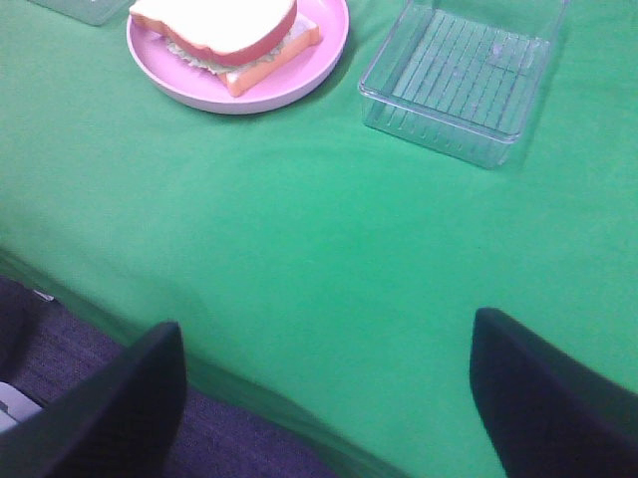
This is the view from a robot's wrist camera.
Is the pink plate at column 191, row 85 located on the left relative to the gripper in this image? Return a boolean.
true
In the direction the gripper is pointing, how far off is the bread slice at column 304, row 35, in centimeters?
40.0 centimeters
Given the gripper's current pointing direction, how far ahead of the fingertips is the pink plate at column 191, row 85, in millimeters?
367 millimeters
